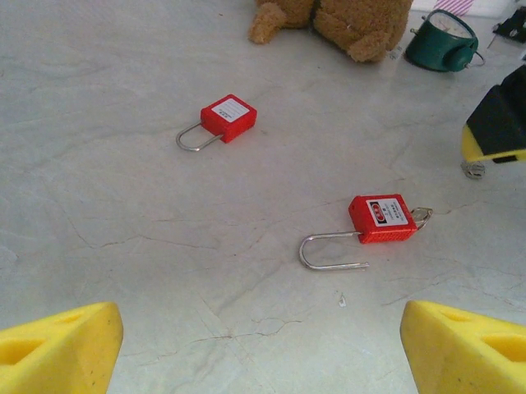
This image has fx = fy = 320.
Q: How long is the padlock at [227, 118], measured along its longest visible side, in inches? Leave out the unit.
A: 3
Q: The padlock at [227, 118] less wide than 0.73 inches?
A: No.
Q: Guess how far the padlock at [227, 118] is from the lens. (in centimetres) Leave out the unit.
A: 32
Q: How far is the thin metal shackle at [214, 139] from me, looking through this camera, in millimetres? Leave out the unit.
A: 321
